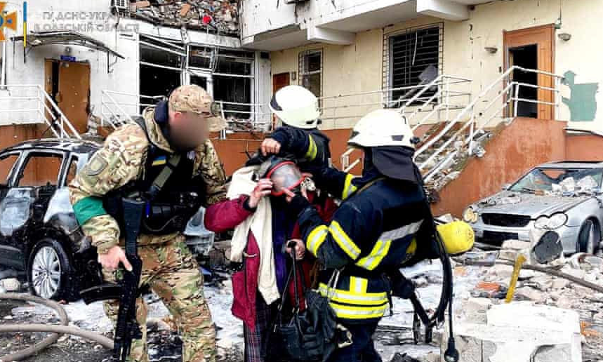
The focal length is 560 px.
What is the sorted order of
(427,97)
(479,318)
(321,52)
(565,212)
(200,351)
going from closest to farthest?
1. (200,351)
2. (479,318)
3. (565,212)
4. (427,97)
5. (321,52)

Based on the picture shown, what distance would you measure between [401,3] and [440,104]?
2.52 m

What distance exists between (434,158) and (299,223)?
8.31 metres

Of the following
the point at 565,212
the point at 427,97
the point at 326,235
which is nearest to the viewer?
the point at 326,235

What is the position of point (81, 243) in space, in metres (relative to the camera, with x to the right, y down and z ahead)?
(-2.05, 0.59, 5.21)

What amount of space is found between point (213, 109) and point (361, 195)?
933 mm

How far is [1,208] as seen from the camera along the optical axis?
5.94 meters

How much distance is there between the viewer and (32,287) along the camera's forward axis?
5.58 meters

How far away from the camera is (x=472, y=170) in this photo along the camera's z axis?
971cm

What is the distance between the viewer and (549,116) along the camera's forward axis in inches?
461

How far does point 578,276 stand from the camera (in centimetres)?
614

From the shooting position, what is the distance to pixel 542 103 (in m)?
11.5

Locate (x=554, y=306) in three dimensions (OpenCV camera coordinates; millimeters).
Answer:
(2394, 1184, 5262)

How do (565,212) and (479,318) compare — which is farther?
(565,212)

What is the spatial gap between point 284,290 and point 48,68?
13.3 meters

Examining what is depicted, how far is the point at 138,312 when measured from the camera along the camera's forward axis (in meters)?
3.06

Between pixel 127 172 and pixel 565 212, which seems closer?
pixel 127 172

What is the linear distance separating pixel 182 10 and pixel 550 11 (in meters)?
10.3

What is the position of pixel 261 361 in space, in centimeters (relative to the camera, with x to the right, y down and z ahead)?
(-21, 95, 292)

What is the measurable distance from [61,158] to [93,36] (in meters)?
10.4

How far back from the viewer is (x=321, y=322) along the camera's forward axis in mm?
2588

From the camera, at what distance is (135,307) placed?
293 cm

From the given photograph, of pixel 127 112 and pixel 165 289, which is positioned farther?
pixel 127 112
